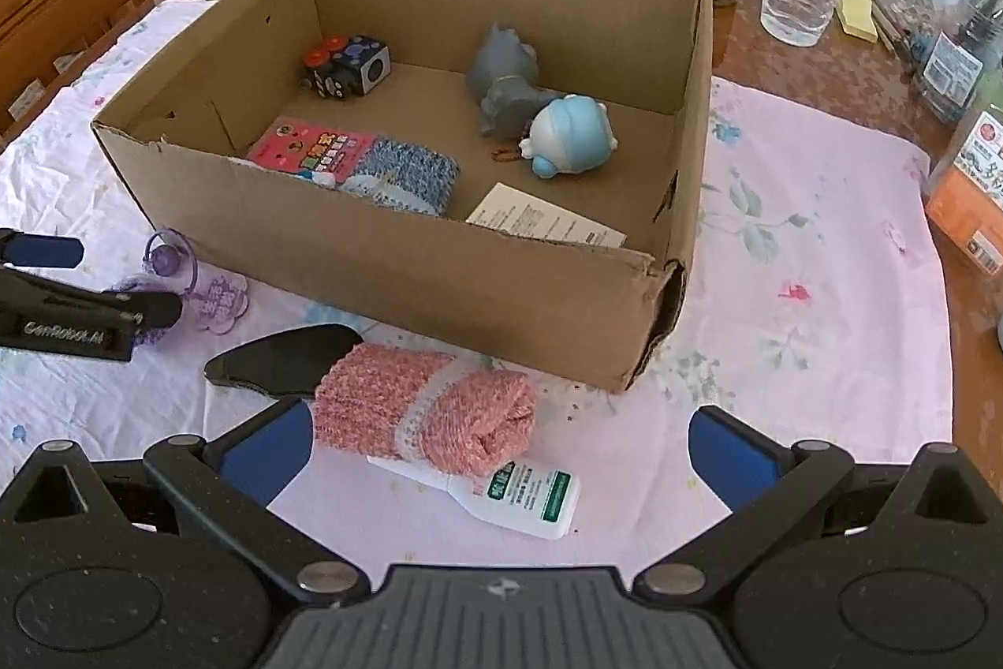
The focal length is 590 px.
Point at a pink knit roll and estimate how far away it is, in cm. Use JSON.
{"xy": [429, 409], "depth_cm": 21.5}
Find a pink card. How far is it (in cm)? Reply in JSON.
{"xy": [311, 149], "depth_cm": 35.5}
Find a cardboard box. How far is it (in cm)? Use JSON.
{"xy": [397, 252], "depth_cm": 22.4}
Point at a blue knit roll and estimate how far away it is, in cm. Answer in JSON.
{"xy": [409, 177], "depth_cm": 30.3}
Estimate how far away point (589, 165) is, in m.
0.332
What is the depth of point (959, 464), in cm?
6.9
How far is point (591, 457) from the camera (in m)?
0.254
